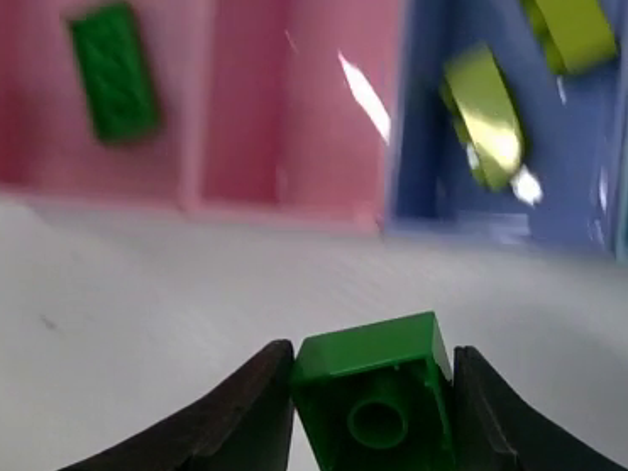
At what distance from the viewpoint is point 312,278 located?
30.8 cm

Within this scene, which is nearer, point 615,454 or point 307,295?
point 615,454

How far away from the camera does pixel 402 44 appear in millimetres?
223

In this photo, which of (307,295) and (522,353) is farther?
(307,295)

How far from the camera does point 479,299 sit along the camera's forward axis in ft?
0.916

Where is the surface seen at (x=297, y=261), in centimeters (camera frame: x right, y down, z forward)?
(-0.7, 1.2, 31.0)

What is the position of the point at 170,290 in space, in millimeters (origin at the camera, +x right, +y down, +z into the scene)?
(-70, 27, 336)

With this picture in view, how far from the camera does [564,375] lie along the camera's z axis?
0.873ft

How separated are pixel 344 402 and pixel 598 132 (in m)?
0.177

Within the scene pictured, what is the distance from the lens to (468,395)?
0.359 ft

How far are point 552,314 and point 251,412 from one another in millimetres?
198

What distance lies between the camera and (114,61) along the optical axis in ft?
1.083

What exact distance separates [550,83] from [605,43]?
0.121 ft

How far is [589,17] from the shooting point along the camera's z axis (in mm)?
229

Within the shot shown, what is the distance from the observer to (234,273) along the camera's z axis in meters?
0.323

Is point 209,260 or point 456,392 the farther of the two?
point 209,260

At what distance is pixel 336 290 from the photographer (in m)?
0.304

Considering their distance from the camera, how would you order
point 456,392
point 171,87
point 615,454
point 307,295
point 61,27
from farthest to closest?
point 61,27
point 171,87
point 307,295
point 615,454
point 456,392

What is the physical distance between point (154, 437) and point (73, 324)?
0.936ft

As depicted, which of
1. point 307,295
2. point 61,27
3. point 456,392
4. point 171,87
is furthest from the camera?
point 61,27

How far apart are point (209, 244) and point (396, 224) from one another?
5.30 inches

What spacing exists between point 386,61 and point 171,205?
110 millimetres

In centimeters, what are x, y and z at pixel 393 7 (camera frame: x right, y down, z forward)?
(3.5, -9.8, 28.9)
